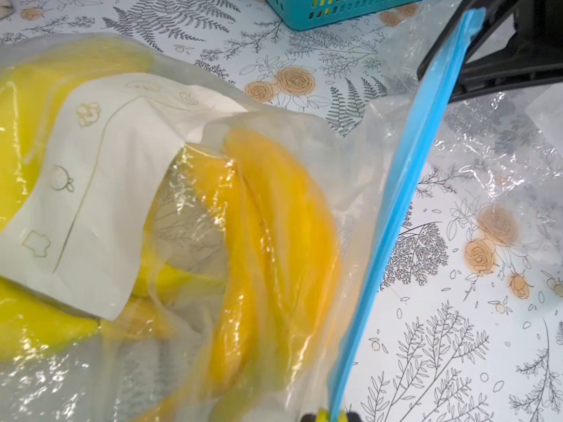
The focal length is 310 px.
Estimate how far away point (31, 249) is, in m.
0.160
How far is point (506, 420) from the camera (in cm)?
21.6
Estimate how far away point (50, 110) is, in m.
0.161
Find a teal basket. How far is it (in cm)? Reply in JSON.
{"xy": [312, 2], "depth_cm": 32.2}
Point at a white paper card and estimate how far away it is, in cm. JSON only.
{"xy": [53, 234], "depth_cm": 16.1}
